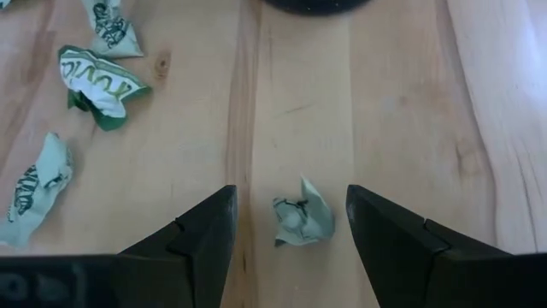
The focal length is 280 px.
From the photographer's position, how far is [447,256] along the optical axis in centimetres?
5.8

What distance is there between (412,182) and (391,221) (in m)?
0.06

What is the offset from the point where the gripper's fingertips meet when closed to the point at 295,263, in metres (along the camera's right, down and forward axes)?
(-0.001, 0.028, 0.010)

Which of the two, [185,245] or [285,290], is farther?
[285,290]

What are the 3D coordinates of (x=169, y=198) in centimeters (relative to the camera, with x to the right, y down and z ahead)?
(-4.7, 2.1, 12.9)

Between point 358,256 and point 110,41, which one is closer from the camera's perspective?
point 358,256

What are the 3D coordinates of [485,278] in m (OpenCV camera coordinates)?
(0.037, 0.022, 0.048)

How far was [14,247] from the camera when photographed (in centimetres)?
12.6

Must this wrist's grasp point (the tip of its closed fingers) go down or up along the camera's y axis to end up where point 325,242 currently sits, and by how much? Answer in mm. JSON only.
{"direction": "down", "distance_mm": 20}

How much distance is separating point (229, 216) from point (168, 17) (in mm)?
128

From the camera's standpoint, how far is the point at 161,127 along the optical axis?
0.14 meters

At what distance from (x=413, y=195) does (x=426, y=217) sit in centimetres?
1.1

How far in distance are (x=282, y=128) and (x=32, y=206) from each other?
11.1cm

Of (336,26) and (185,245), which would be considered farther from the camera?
(336,26)

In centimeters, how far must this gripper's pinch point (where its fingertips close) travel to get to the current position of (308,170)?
2.5

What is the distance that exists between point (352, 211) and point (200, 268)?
60mm

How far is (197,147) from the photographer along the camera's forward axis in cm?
13.6

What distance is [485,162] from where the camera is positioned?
12.9 cm

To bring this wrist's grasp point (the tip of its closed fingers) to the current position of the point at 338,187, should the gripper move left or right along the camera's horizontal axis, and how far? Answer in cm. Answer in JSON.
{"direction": "right", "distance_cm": 2.0}

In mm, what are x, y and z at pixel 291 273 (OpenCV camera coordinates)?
(8, 51, 118)

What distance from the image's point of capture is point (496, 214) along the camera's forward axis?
0.12 meters

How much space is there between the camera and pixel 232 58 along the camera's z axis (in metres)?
0.15

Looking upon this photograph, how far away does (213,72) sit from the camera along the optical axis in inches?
5.82

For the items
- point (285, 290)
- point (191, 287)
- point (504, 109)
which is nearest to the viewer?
point (191, 287)

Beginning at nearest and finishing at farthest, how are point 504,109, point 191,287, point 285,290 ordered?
point 191,287 → point 285,290 → point 504,109

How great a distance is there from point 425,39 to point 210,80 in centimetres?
11.8

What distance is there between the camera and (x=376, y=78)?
0.14 metres
